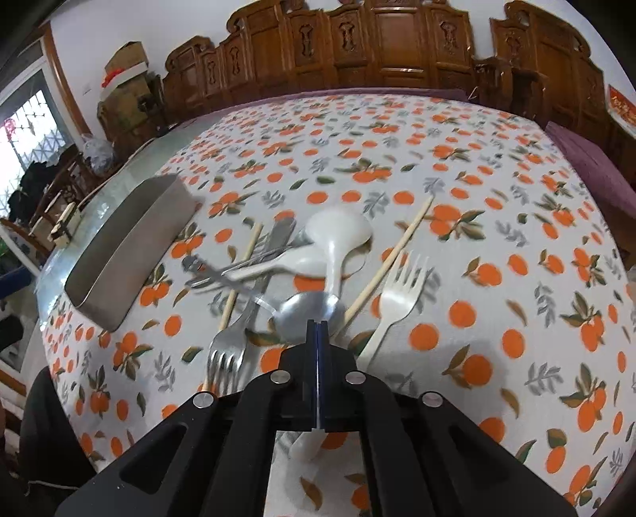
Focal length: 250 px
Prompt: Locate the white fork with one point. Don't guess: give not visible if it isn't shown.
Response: [399, 294]

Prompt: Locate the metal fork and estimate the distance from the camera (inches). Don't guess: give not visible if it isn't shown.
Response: [226, 353], 6 inches

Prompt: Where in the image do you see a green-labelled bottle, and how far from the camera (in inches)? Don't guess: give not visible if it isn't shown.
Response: not visible

